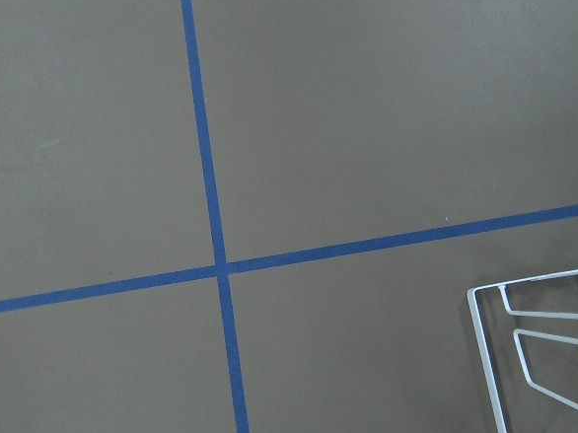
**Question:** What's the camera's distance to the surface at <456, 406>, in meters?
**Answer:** 0.372 m

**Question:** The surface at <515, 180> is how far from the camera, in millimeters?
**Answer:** 407 mm

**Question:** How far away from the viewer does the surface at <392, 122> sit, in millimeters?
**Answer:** 422 mm

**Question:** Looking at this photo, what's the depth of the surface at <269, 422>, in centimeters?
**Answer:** 37.6 cm

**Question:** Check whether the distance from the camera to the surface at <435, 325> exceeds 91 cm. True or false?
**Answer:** false

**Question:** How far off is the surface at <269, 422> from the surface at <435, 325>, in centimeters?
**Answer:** 15.9 cm

